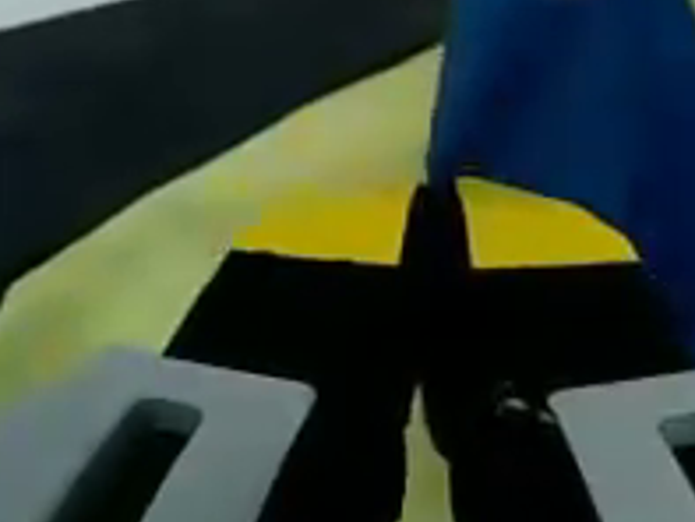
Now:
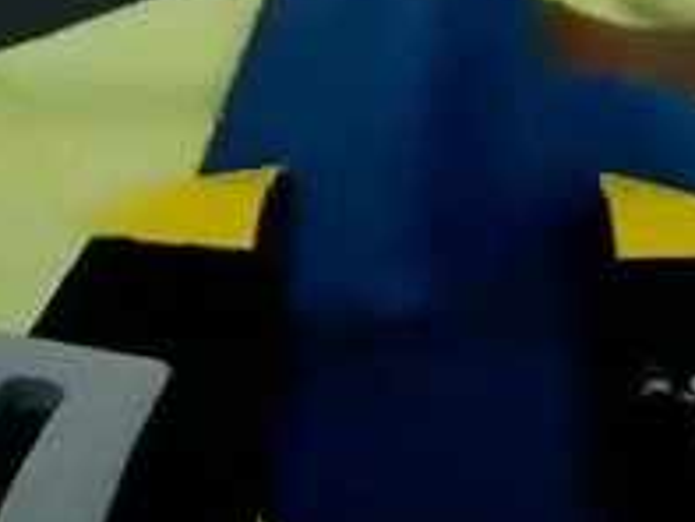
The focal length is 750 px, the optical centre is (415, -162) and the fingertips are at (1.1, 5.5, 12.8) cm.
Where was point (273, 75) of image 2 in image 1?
[463, 146]
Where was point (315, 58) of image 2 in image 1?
[506, 120]
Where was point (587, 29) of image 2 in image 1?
out of view
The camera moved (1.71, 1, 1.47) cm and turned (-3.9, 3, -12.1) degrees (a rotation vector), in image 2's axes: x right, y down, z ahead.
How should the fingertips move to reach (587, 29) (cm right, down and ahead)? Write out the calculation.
In image 1: out of view, so can't triangulate
Depth ≈ 15.6 cm
Right of the camera ≈ 3.7 cm
Down from the camera ≈ 4.2 cm
From the fingertips = (right, down, depth) - fingertips = (3.7, 4.2, 15.6) - (1.1, 5.5, 12.8) = (2.6, -1.3, 2.8) cm
Between the fingers? no
